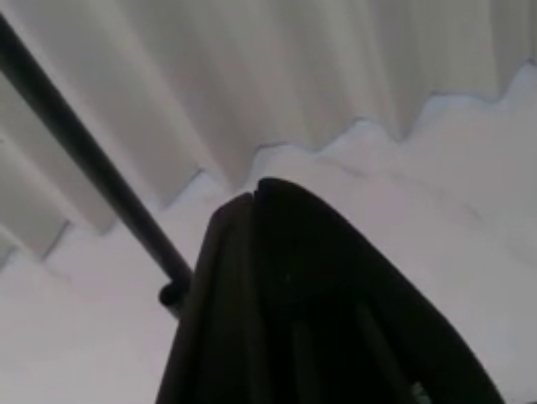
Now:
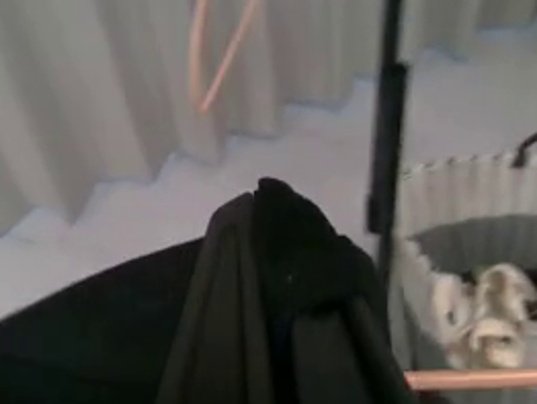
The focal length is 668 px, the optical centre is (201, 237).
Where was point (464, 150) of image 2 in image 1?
out of view
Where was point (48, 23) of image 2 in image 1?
out of view
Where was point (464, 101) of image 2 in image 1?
out of view
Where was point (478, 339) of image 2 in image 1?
out of view
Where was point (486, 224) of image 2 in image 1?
out of view
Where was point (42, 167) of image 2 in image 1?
[380, 75]
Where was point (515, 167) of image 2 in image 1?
out of view
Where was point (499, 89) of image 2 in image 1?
out of view
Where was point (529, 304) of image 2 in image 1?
out of view
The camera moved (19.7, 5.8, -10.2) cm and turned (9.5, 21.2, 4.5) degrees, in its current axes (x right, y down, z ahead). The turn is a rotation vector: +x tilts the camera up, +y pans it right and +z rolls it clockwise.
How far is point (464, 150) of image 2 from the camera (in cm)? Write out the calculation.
Same point in image 1: out of view, so can't triangulate
Depth ≈ 164.2 cm
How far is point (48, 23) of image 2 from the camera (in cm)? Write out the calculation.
Same point in image 1: out of view, so can't triangulate
Depth ≈ 136.3 cm
